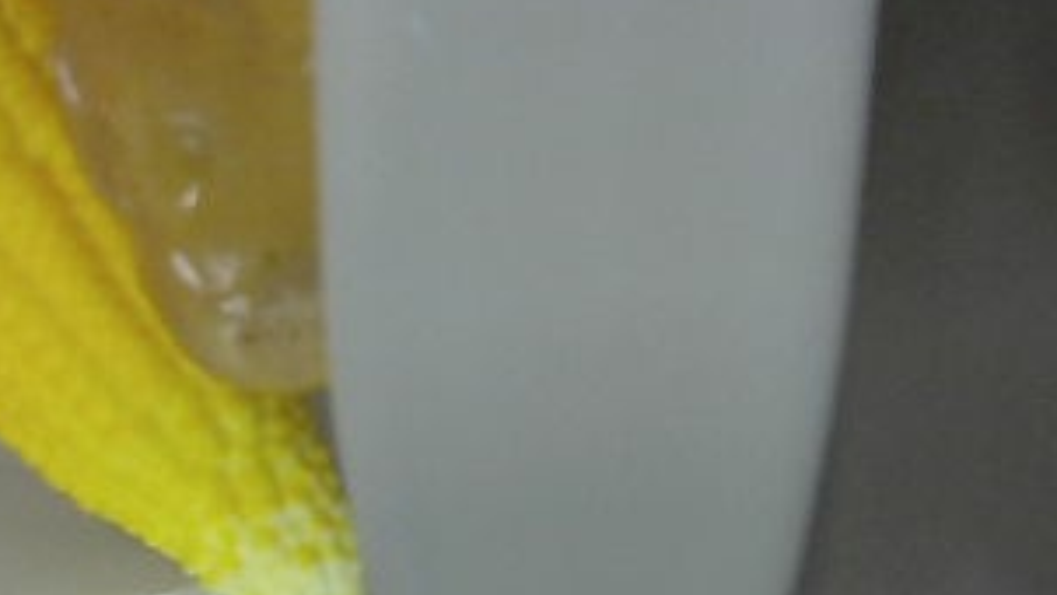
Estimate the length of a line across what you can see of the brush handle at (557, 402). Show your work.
True size: about 3.2 cm
Edge pixels: (337, 402), (827, 402)
Apparent size = 827 - 337 = 490 px
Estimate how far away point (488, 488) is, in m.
0.104
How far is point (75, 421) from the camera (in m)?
0.197
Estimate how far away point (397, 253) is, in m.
0.101
